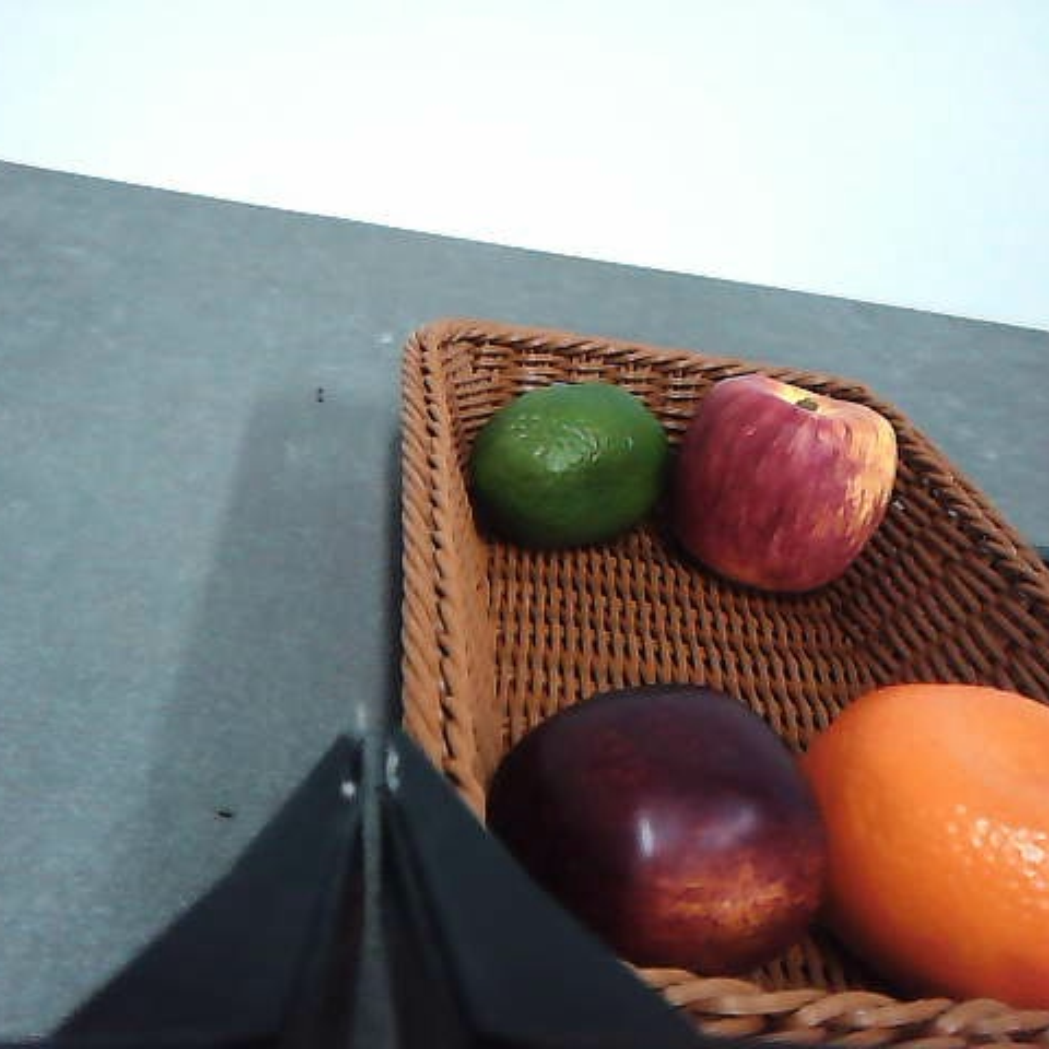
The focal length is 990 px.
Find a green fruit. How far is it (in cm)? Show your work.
Pixel: (569, 464)
Edge pixels: (470, 466), (665, 466)
Span in pixels = 665 − 470 = 195 px
Real span ≈ 7.0 cm
Distance = focal length × real span ÷ span in pixels = 990 × 7.0 ÷ 195 = 35.5 cm
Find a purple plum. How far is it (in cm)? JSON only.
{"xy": [661, 827], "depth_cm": 19.0}
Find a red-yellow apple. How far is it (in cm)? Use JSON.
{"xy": [781, 479], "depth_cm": 32.7}
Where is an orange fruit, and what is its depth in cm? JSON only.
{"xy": [947, 842], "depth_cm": 20.2}
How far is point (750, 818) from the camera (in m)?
0.193
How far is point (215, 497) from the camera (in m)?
0.384
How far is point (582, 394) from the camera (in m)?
0.351
